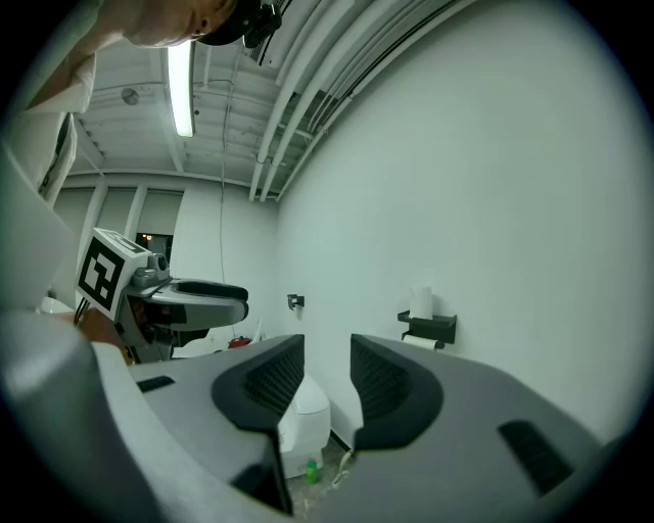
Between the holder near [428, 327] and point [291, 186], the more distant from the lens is point [291, 186].
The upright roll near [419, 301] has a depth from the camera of 40.9 centimeters.
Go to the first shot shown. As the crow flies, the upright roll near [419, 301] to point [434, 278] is 10.7 centimeters.
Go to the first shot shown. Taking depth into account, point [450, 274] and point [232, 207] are 256.7 centimeters apart.
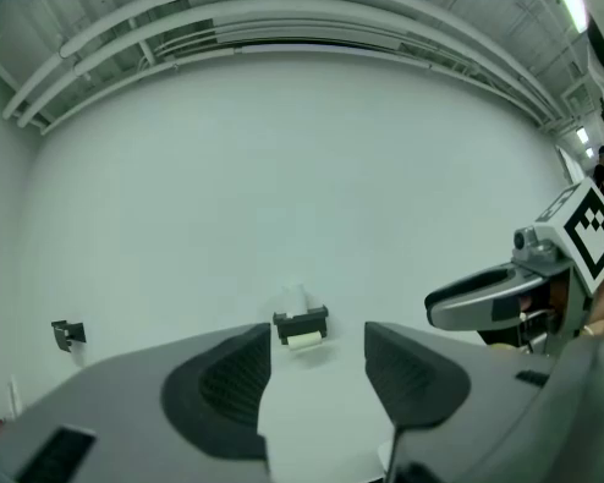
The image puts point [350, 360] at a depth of 58.5 centimeters.
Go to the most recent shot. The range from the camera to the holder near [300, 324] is 54.1 centimeters.
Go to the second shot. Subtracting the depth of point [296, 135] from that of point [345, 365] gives -14.1 centimeters.
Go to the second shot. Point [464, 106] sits 89.7 centimeters from the camera.
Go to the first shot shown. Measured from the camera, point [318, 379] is 99.3 centimeters away.
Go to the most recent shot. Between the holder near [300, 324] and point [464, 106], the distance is 180.4 centimeters.
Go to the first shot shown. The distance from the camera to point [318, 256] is 111.9 centimeters.
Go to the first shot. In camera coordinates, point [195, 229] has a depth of 172.2 centimeters.
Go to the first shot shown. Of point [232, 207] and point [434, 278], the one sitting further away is point [232, 207].
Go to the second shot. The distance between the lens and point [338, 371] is 57.6 centimeters.
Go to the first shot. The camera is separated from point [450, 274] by 40.2 centimeters.
